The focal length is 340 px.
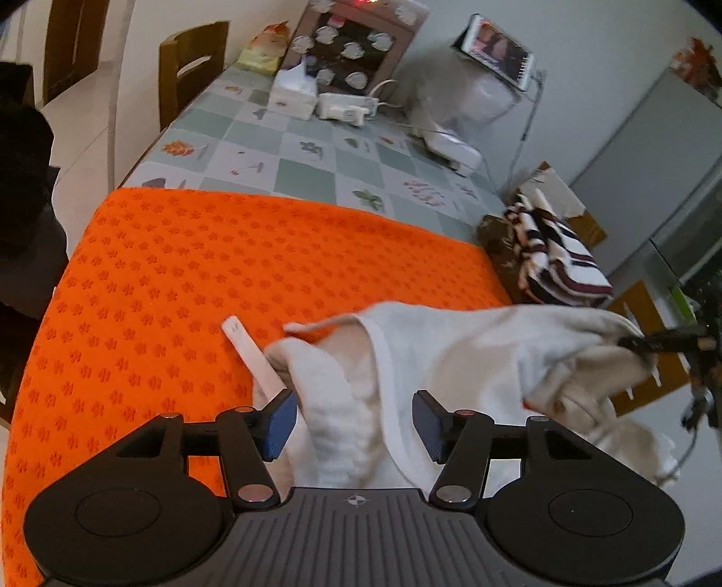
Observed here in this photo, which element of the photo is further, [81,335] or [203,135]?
[203,135]

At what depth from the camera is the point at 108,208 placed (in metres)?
0.293

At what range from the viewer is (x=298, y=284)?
1.164ft

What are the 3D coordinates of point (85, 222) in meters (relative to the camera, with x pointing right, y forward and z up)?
(-1.170, 1.071, 0.403)

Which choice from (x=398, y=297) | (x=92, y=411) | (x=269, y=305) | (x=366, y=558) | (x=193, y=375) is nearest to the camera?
(x=366, y=558)

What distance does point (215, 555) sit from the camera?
4.1 cm

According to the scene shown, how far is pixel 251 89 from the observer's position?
0.618 m

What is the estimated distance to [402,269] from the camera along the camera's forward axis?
0.448 metres

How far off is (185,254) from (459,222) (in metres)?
0.503

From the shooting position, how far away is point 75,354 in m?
0.207

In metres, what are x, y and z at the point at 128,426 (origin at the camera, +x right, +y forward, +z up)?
(-0.172, 0.203, -0.083)

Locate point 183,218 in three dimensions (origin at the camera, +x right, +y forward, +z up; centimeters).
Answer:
(-19.4, 33.2, 10.8)

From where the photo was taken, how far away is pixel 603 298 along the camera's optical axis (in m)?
0.497

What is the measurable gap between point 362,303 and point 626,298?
112.3 cm

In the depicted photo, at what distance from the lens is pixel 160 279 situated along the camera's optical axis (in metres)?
0.284

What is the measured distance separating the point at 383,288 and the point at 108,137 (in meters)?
1.229

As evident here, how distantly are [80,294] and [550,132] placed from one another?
150.6 centimetres

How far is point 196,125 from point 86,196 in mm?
1230

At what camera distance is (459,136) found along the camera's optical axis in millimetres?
738

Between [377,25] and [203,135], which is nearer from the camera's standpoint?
[203,135]

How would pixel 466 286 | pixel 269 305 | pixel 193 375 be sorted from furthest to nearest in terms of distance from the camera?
pixel 466 286, pixel 269 305, pixel 193 375

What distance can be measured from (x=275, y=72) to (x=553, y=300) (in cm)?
84.0
